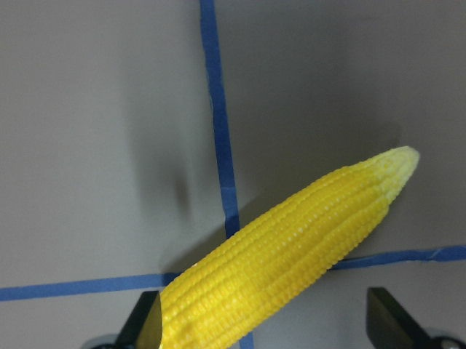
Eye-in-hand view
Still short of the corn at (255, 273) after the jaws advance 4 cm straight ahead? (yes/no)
No.
